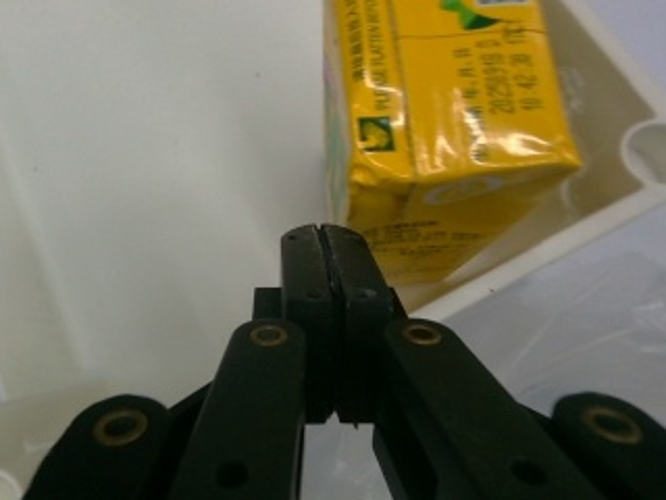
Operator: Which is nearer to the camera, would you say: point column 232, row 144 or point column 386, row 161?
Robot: point column 386, row 161
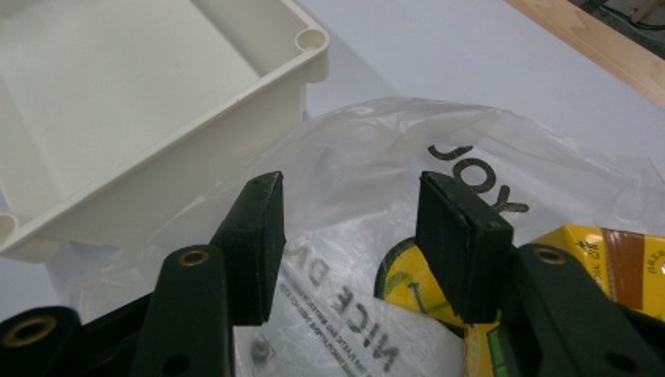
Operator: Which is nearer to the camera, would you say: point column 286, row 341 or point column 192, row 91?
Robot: point column 286, row 341
